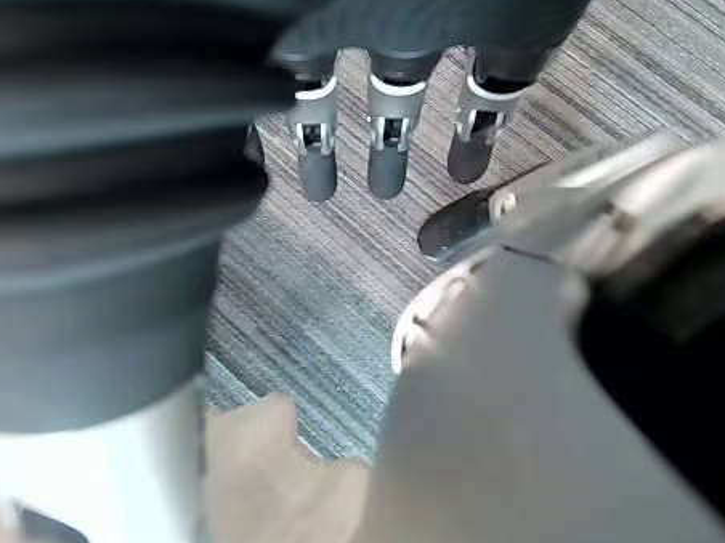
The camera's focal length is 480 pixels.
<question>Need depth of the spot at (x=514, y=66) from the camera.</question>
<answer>Maybe 4.8 in.</answer>
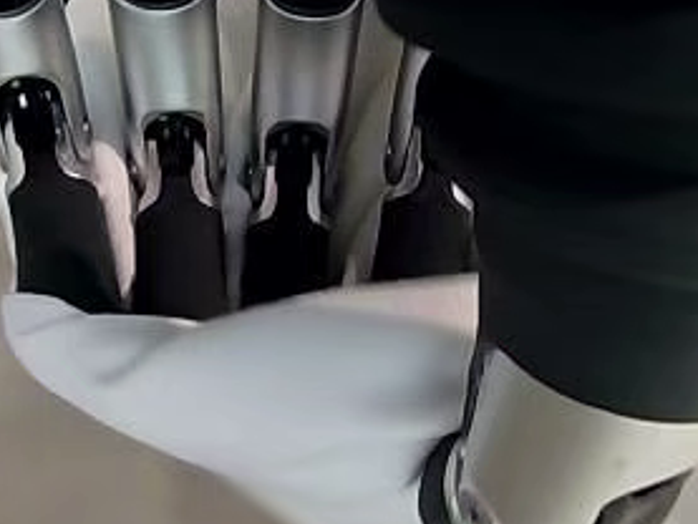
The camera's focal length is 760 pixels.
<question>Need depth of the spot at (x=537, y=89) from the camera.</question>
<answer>Maybe 2.6 in.</answer>
